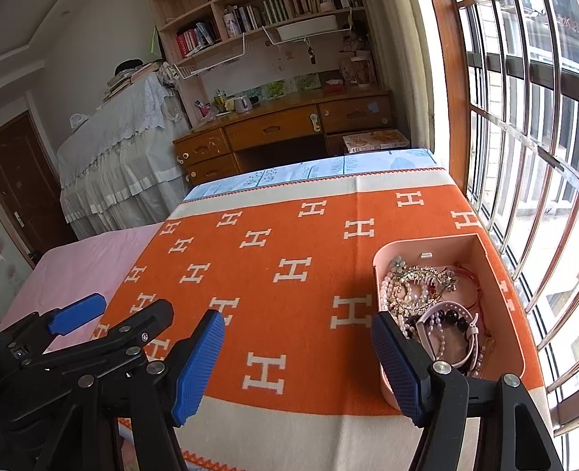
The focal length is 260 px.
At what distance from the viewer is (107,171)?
144.0cm

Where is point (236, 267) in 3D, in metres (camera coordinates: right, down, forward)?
(-0.082, 0.049, 0.395)

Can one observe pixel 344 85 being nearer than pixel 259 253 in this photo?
No

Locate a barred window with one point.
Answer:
[541,150]

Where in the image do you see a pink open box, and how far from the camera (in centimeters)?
(502, 298), 17.9 centimeters

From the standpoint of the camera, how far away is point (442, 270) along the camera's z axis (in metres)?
0.28

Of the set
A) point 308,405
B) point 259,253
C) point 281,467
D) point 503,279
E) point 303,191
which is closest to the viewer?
point 281,467

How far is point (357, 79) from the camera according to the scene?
3.806 feet

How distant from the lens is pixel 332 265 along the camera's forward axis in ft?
1.12

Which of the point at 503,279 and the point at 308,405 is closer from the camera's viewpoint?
the point at 308,405

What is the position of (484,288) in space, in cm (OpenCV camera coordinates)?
(21.3, 5.5, 22.1)

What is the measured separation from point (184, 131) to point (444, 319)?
1.73 metres

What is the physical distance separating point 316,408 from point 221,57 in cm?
179.9

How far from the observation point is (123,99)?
4.300 feet

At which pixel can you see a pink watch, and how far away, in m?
(451, 332), 0.213 m

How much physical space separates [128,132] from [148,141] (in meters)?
0.21

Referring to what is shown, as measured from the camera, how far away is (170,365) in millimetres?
75

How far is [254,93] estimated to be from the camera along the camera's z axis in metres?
1.59

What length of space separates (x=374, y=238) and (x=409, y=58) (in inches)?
23.03

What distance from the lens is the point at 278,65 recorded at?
1.44 meters

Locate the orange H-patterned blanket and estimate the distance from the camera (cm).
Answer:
(287, 298), 32.0 cm
